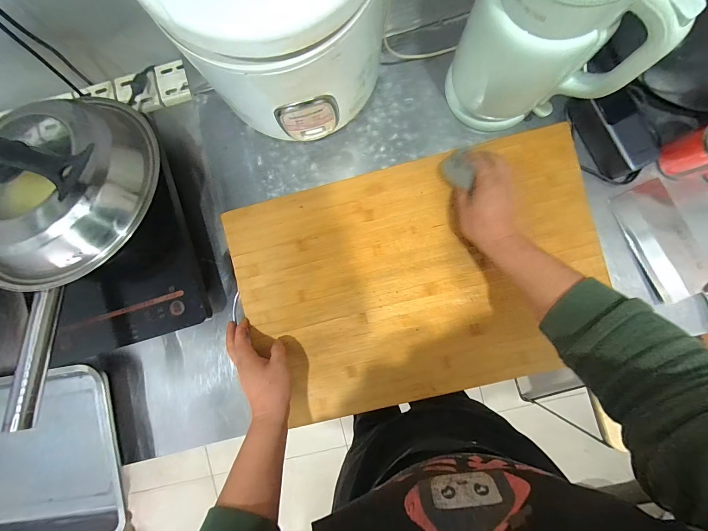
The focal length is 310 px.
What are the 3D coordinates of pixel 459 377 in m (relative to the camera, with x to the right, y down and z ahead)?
(0.168, 0.178, 0.493)

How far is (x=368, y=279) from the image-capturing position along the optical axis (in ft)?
1.64

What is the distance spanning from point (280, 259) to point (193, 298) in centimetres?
14.5

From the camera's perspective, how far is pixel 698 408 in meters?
0.25

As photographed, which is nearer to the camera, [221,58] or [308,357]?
[221,58]

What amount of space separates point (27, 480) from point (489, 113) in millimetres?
1168

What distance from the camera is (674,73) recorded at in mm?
448

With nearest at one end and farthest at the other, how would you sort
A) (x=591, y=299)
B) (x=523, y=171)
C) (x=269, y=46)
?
(x=269, y=46) < (x=591, y=299) < (x=523, y=171)

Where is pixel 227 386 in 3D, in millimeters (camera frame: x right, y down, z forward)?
(-222, 213, 545)

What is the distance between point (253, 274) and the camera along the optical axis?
50.8 cm

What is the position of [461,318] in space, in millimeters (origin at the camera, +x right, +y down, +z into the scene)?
(170, 84, 491)

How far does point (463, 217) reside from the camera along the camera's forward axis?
445 mm

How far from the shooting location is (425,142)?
1.688 feet

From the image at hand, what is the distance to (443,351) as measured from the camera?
1.613 ft

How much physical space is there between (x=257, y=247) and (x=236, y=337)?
0.15 meters

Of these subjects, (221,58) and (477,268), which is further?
(477,268)

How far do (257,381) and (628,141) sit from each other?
2.100 ft

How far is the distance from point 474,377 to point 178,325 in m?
0.47

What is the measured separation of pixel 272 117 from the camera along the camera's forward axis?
420 millimetres

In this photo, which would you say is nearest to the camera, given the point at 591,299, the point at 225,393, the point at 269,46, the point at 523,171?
the point at 269,46

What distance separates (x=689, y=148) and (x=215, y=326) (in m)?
0.81

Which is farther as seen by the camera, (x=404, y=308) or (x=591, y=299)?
(x=404, y=308)

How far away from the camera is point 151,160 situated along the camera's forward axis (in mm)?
463
